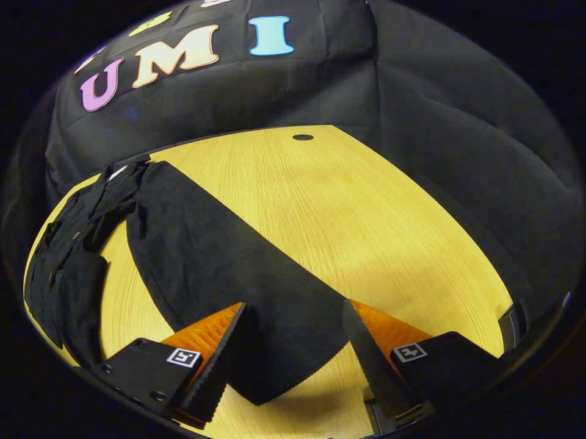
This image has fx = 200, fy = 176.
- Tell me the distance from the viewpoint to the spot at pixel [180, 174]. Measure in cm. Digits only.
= 32.6
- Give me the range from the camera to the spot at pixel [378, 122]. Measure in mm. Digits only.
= 775
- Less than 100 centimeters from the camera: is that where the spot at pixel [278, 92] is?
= Yes
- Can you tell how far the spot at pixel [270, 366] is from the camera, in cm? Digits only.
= 10.3
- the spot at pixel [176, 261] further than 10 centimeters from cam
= Yes
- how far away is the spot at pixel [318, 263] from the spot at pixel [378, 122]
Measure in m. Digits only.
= 0.900
